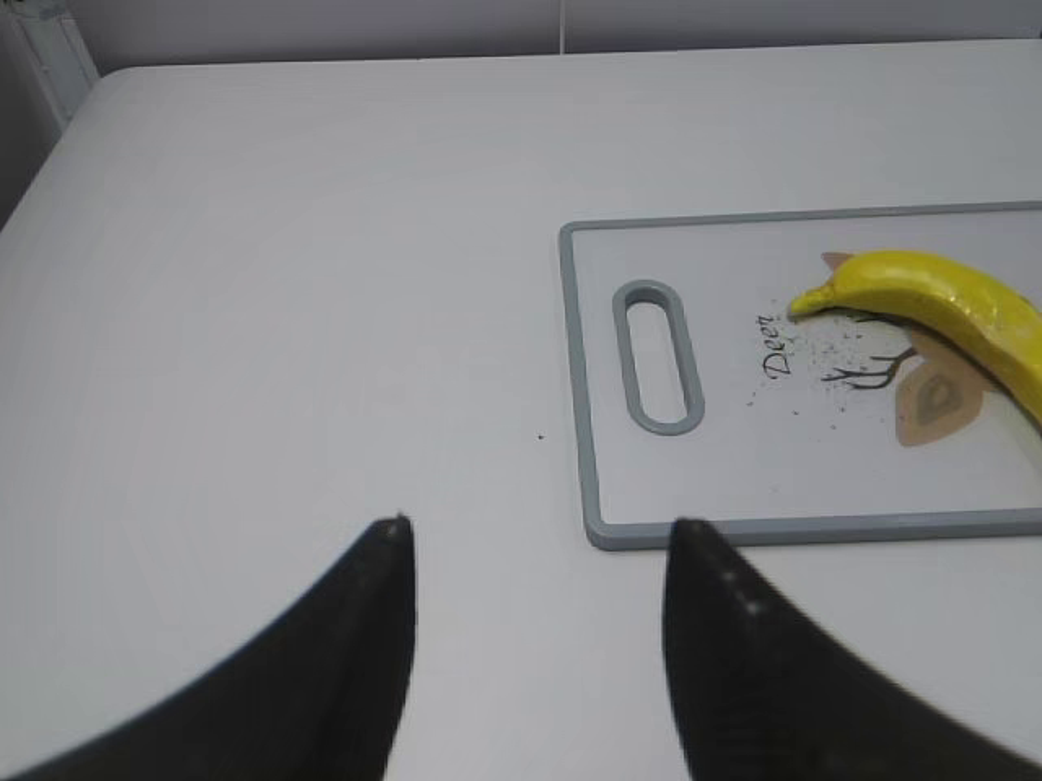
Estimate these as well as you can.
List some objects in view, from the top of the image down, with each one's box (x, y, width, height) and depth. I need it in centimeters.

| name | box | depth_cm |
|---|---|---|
| white cutting board | [562, 205, 480, 343] | 40.7 |
| yellow banana | [790, 249, 252, 174] | 41.5 |

